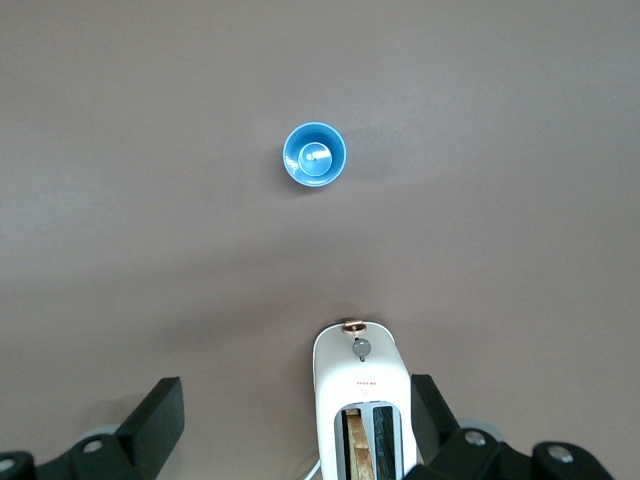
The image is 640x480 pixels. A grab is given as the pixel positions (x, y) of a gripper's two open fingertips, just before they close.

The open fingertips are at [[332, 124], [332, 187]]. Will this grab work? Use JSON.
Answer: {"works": true}

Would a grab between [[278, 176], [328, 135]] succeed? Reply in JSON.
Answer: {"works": false, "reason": "finger_hits_object"}

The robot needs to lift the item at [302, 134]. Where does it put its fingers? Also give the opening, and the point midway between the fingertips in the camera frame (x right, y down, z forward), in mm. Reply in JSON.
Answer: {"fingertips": [[303, 122], [303, 188]], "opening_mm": 90, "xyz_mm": [-27, -119, 541]}

